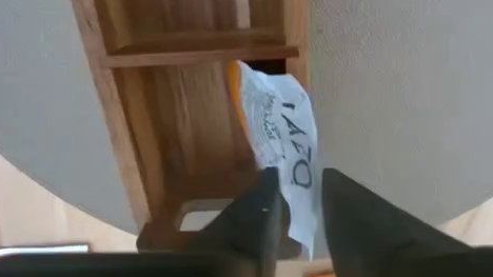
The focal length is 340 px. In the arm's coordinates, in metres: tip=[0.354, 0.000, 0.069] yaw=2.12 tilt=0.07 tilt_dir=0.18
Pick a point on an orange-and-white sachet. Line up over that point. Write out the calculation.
Orange-and-white sachet: at (279, 127)
Going straight down, the gripper lands at: (304, 182)
Offset right in the picture ≈ -0.008 m
Offset up in the picture ≈ 0.016 m
Picture right, in the arm's axes = (cos(yaw), sin(yaw)) = (cos(2.12), sin(2.12)) = (-0.522, 0.853)
Picture up, in the arm's axes = (-sin(yaw), cos(yaw)) = (-0.853, -0.522)
Move = offset right × picture right + offset up × picture up = -0.008 × (-0.522, 0.853) + 0.016 × (-0.853, -0.522) = (-0.009, -0.015) m
Target = tip + move = (0.354, 0.000) + (-0.009, -0.015) = (0.345, -0.015) m
Length of the move = √((-0.009)² + (-0.015)²) = 0.017 m
Lined up already (within 0.02 m)? 0.017 < 0.02, so yes
